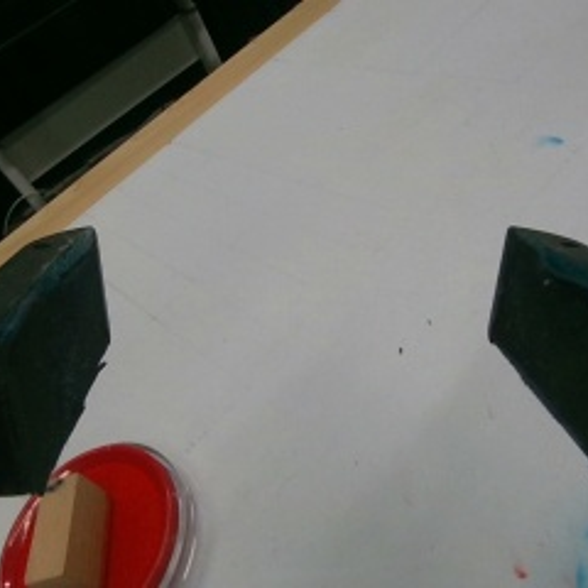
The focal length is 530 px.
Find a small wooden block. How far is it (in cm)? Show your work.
Position in the image: (67, 545)
Edges: (36, 529), (107, 534)
Size in pixels = sqrt((107 - 36)**2 + (534 - 529)**2) = 71 px
Real size ~ 2.5 cm
Depth = focal length * real size / size in pixels = 530 * 2.5 / 71 = 18.7 cm
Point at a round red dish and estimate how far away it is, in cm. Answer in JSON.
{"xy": [133, 471], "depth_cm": 21.3}
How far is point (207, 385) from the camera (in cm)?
24.7
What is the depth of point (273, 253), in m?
0.290
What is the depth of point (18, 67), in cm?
146.6
